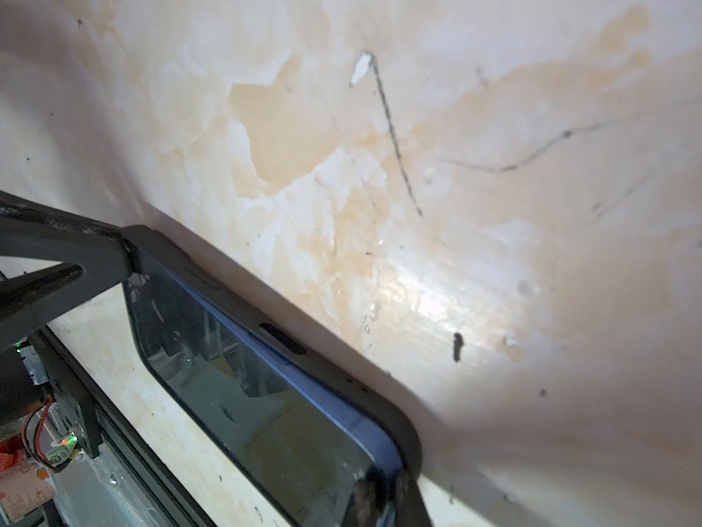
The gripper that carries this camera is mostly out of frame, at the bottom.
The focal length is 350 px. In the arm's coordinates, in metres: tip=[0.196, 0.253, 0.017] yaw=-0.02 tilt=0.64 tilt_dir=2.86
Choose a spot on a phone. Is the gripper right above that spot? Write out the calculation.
Phone: at (305, 430)
Where the gripper would land: (404, 463)
Offset right in the image ≈ -0.028 m
Offset up in the image ≈ 0.006 m
Image right, in the arm's axes = (cos(yaw), sin(yaw)) = (cos(-0.02), sin(-0.02)) = (1.000, -0.020)
Image up, in the arm's axes = (-sin(yaw), cos(yaw)) = (0.020, 1.000)
Move = offset right · image right + offset up · image up = -0.028 · (1.000, -0.020) + 0.006 · (0.020, 1.000) = (-0.028, 0.007) m
Target = tip + move = (0.196, 0.253) + (-0.028, 0.007) = (0.168, 0.260) m
Length of the move = √((-0.028)² + 0.007²) = 0.029 m
Lined up (within 0.02 m)? 0.029 ≥ 0.02, so no
